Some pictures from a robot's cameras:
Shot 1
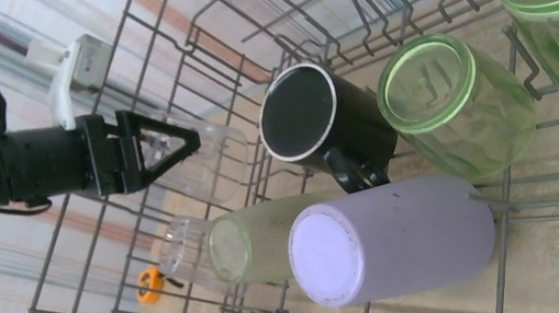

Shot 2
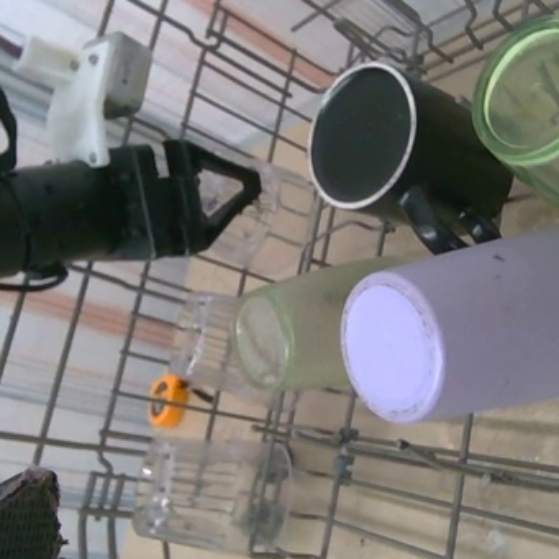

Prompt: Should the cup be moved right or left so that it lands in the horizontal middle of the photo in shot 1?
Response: Left.

